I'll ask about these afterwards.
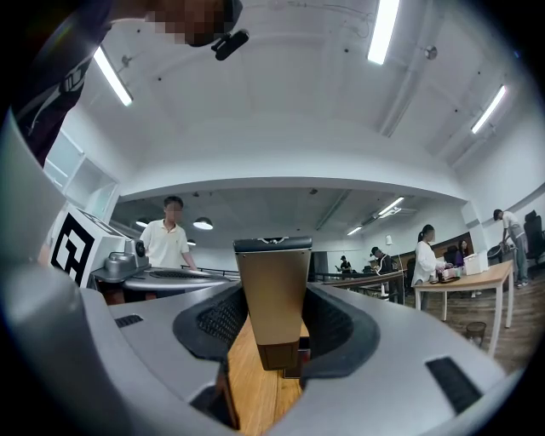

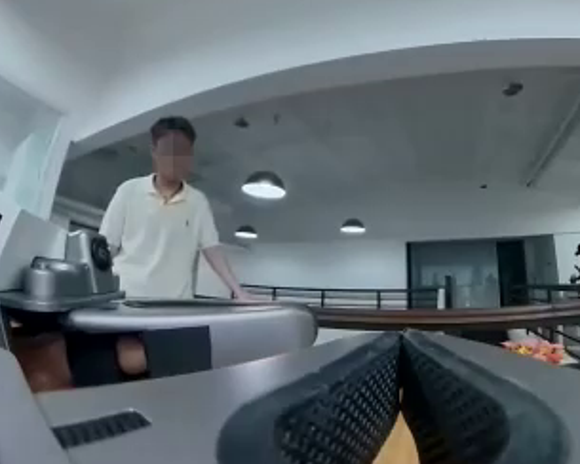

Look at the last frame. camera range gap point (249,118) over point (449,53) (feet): 11.5
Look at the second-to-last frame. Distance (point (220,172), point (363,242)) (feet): 26.0
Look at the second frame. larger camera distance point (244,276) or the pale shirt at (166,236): point (244,276)
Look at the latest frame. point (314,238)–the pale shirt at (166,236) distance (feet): 19.4
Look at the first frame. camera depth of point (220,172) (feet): 5.8
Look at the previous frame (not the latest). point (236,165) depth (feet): 5.9
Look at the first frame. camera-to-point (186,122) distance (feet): 7.0
